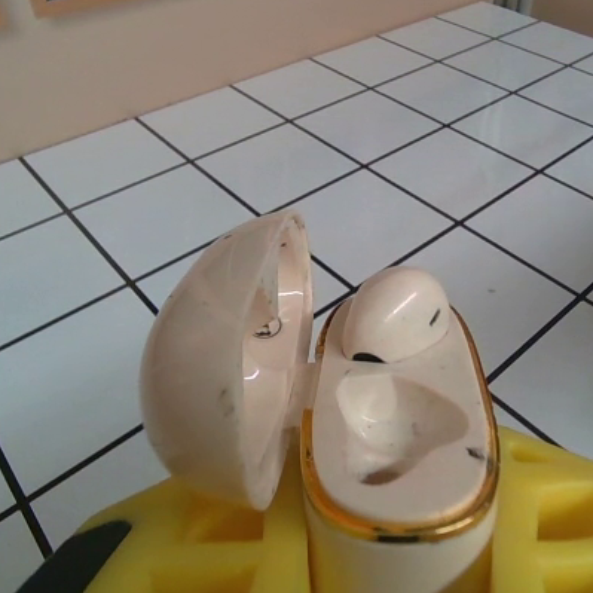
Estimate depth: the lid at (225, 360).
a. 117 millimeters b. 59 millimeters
b
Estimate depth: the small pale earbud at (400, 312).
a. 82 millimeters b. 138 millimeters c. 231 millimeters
a
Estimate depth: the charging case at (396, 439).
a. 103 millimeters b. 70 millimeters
b
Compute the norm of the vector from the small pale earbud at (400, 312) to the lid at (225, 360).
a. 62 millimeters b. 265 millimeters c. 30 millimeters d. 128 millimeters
c
